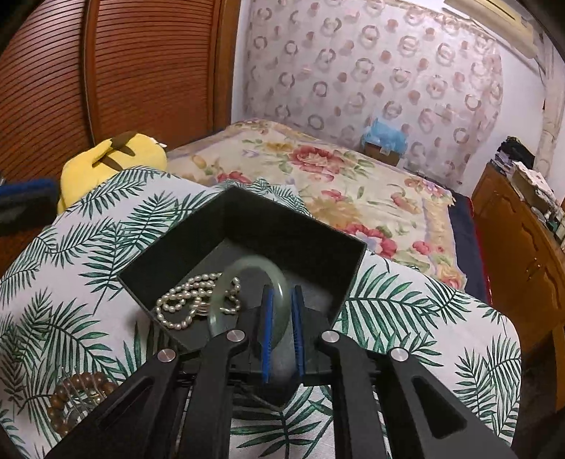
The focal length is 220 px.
viewer distance to pixel (207,156) (cm): 86.8
pixel (393,293) observed depth (cm): 19.2
pixel (257,128) behind pixel (374,311) (depth) (cm): 101.8
pixel (324,104) ↔ pixel (257,128) distance (cm): 87.9
camera range to pixel (283,211) (cm): 17.9
viewer distance to pixel (324,104) (cm): 170.7
pixel (457,322) observed depth (cm): 16.6
